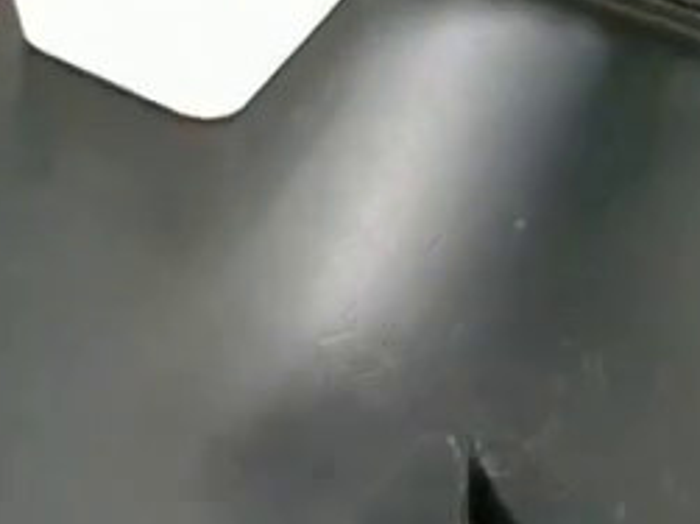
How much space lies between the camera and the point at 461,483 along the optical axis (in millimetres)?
89

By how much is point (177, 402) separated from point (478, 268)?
157 mm

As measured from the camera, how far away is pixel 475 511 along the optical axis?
0.089 m

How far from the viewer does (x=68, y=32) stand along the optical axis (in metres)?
0.458

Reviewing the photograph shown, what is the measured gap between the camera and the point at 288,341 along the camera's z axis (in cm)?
38.4

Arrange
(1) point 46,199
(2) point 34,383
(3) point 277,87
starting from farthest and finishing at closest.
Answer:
(3) point 277,87, (1) point 46,199, (2) point 34,383

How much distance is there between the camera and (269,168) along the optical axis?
17.79 inches

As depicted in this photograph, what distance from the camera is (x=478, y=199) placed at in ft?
1.517

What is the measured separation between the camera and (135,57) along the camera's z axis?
1.477ft

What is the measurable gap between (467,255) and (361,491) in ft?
0.458

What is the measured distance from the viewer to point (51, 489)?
1.060ft

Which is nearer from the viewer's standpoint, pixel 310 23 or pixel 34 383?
pixel 34 383

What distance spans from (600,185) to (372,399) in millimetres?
195

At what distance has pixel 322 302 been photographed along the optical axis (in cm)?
40.1

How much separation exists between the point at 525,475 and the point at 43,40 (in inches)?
17.20

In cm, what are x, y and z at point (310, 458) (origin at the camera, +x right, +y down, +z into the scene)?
(-1.5, 7.6, 34.8)

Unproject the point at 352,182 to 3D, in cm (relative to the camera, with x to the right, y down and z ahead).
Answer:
(0.2, -3.9, 45.6)

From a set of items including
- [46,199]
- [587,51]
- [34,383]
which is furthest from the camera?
[587,51]

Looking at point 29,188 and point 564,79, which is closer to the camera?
point 29,188

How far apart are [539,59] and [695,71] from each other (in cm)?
10.7

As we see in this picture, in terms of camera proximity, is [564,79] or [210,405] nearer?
[210,405]

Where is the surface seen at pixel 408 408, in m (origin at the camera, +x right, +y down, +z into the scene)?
(0.024, 0.060, 0.370)

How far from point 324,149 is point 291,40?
0.238 feet
